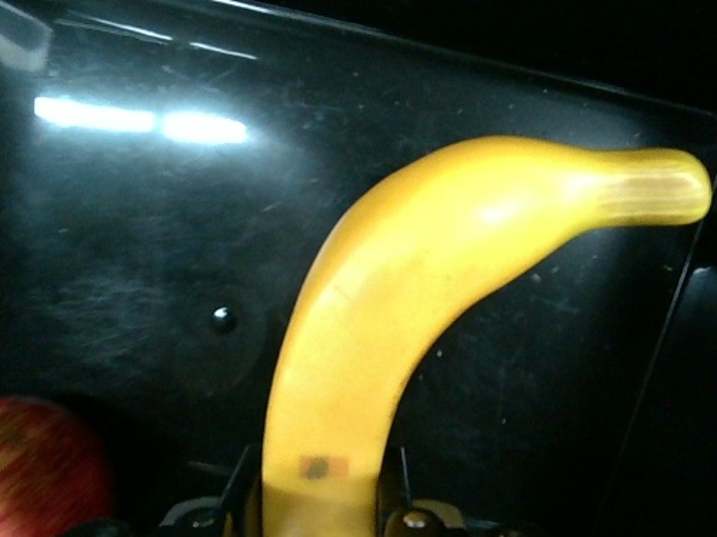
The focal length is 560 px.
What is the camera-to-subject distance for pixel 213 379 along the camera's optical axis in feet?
0.67

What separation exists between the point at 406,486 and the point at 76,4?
0.629 feet

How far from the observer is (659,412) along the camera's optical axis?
176 millimetres

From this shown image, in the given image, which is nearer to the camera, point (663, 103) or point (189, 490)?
point (663, 103)

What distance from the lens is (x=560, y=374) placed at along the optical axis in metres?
0.19

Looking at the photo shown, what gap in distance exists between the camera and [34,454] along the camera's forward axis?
169 millimetres

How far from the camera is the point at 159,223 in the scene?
0.20 m

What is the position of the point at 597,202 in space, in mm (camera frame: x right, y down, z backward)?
(54, -15, -125)

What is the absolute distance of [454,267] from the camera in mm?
122

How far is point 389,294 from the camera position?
123 mm

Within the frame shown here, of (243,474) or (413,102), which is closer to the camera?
(243,474)

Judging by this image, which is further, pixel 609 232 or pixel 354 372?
pixel 609 232

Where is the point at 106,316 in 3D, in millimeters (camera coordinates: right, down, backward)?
(-94, 18, -205)

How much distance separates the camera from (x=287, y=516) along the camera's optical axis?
12.8 centimetres

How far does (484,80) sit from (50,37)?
0.497 feet

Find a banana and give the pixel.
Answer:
(394, 352)

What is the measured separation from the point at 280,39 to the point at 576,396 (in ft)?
0.52

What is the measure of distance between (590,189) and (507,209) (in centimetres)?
2.0
